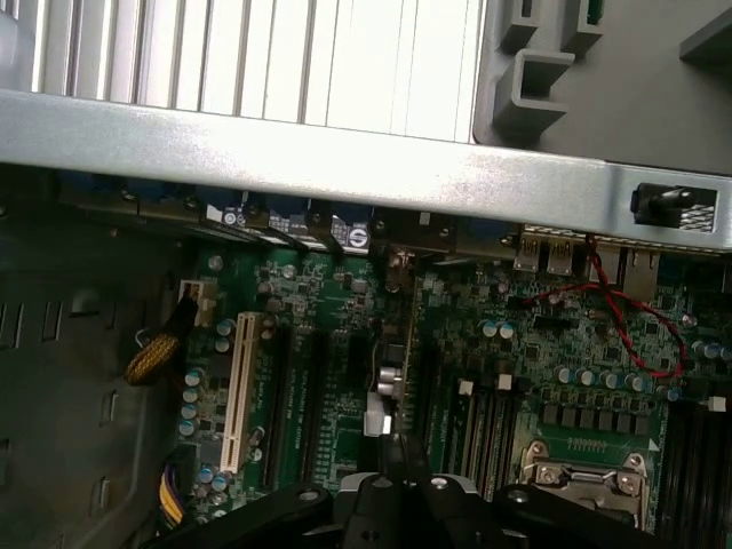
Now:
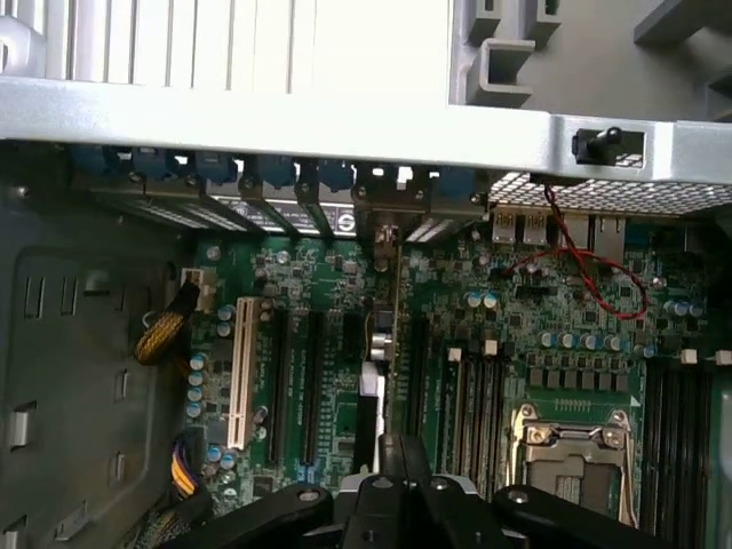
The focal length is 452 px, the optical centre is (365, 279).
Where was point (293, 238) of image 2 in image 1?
[300, 252]
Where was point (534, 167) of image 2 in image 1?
[585, 225]
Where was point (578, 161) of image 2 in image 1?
[637, 221]
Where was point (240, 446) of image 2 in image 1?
[234, 469]
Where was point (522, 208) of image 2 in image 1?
[549, 237]
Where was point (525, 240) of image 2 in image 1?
[549, 269]
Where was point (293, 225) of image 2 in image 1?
[301, 242]
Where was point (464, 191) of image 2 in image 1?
[495, 233]
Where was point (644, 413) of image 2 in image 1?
[662, 458]
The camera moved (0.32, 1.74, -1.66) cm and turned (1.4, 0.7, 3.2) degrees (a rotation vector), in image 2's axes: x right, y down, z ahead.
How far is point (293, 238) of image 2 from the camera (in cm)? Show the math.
Same point in image 1: (300, 252)
Lens distortion: small
Without the rotation = (300, 252) rotated by (-1.4, -0.7, -3.2) degrees = (293, 267)
Shift in y = 267 - 238 = 29 px
Pixels from centre = 267 - 279 = -12 px
Depth = (focal length × move down - pixels from centre × move ahead) / shift = (452 × 1.74 - (-12) × (-1.66)) / 29 = (786.48 - 19.92) / 29 = 766.56 / 29 = 26.4 cm
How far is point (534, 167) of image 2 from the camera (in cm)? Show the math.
Same point in image 1: (585, 225)
Lens distortion: small
Without the rotation = (585, 225) rotated by (-1.4, -0.7, -3.2) degrees = (575, 225)
Shift in y = 225 - 167 = 58 px
Pixels from centre = 225 - 279 = -54 px
Depth = (focal length × move down - pixels from centre × move ahead) / shift = (452 × 1.74 - (-54) × (-1.66)) / 58 = (786.48 - 89.64) / 58 = 696.84 / 58 = 12.0 cm
